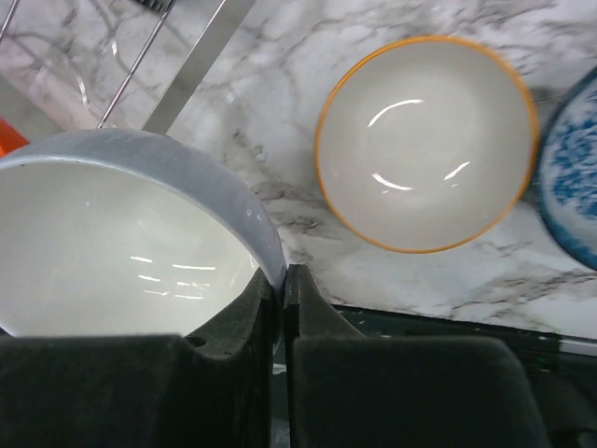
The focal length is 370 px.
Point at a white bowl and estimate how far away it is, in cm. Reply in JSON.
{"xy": [425, 135], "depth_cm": 22.6}
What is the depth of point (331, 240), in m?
0.27
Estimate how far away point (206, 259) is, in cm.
16.1
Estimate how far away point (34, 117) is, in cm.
29.7
